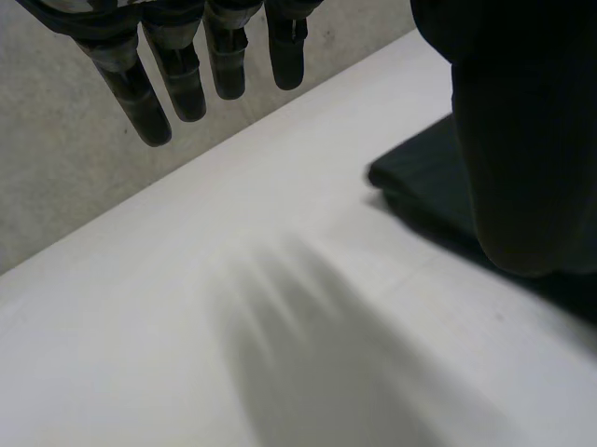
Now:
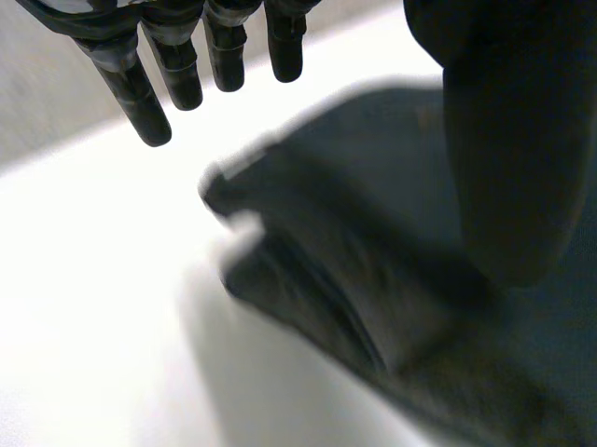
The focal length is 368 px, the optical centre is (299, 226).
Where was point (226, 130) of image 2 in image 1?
[314, 141]
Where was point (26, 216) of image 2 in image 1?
[147, 239]
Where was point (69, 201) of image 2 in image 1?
[182, 222]
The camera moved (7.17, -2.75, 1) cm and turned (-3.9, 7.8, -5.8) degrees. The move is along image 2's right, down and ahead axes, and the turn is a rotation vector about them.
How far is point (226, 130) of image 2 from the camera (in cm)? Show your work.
Match in image 1: (314, 141)
Lens distortion: small
With the camera's turn undone = (314, 141) rotated by (3.9, -7.8, 5.8) degrees = (274, 113)
Disparity in x = 274 - 226 = 48 px
Pixels from centre = 274 - 299 = -25 px
Depth = (focal length * move right - pixels from centre * move ahead) / disparity = (368 * 7.17 - (-25) * 1) / 48 = (2638.56 - (-25)) / 48 = 2663.56 / 48 = 55.5 cm
